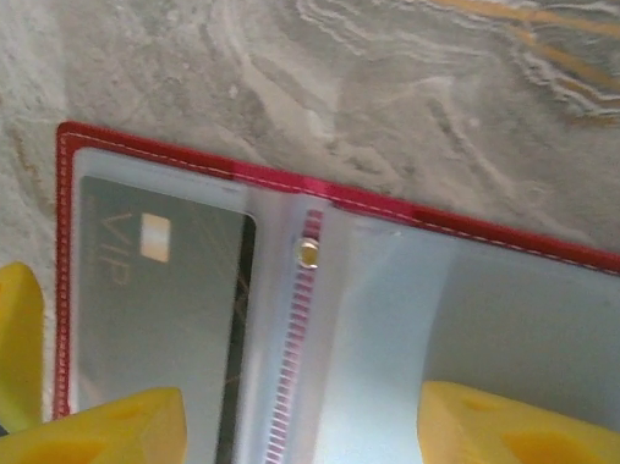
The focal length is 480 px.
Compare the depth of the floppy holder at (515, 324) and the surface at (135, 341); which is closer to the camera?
the floppy holder at (515, 324)

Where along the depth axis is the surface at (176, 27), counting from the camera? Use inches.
4.4 inches

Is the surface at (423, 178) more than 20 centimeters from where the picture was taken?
no

